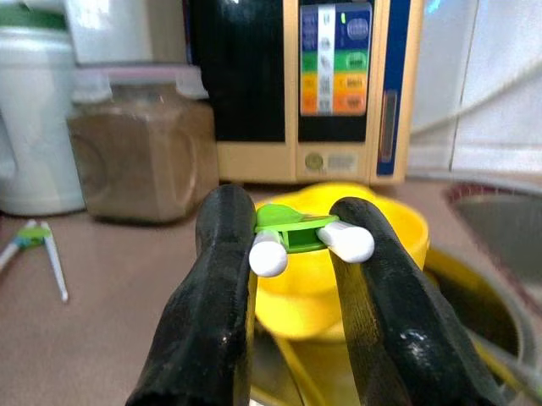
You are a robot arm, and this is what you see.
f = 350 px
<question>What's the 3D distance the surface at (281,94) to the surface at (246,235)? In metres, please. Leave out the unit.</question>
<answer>0.297</answer>
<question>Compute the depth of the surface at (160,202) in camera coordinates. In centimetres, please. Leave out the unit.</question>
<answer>30.4</answer>
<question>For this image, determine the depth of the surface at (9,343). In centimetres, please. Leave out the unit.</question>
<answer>18.6</answer>
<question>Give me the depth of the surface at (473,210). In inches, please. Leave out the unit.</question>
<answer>16.6</answer>
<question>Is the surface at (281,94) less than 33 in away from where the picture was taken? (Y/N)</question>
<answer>Y</answer>
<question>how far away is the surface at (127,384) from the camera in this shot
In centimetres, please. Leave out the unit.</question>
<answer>15.9</answer>
